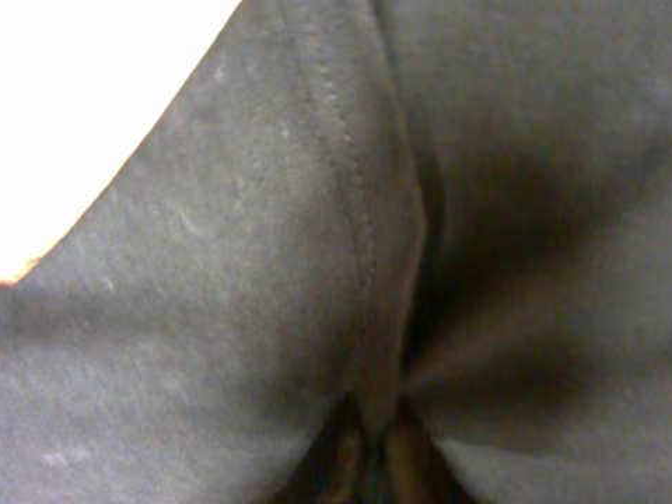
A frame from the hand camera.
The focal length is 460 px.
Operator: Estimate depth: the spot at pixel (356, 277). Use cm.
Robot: Approximately 10.2cm
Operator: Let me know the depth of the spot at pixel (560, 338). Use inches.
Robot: Approximately 3.8in
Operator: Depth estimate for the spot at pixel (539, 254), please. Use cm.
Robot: Approximately 9.5cm
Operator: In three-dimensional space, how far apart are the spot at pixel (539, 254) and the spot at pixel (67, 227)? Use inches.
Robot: Approximately 4.4in
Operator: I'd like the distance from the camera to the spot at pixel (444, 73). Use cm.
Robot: Approximately 9.3cm
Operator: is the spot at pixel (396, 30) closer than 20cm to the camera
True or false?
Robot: True
